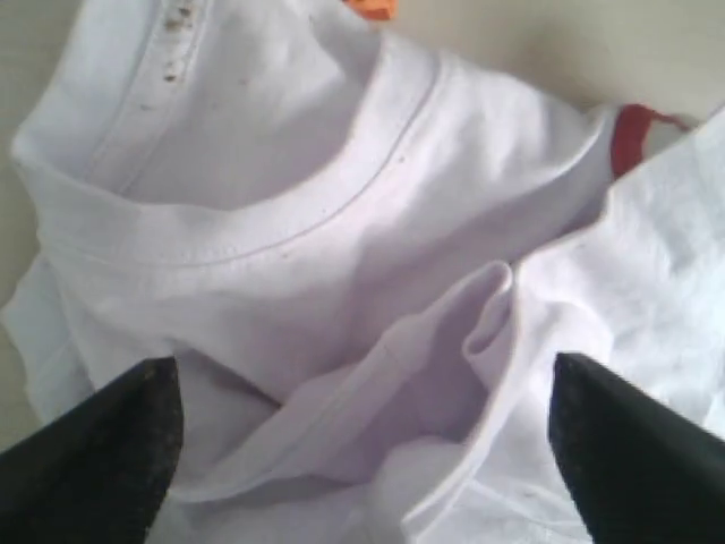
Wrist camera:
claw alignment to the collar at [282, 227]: 21 millimeters left, 28 millimeters up
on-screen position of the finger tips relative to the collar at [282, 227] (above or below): below
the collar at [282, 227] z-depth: 138 millimeters
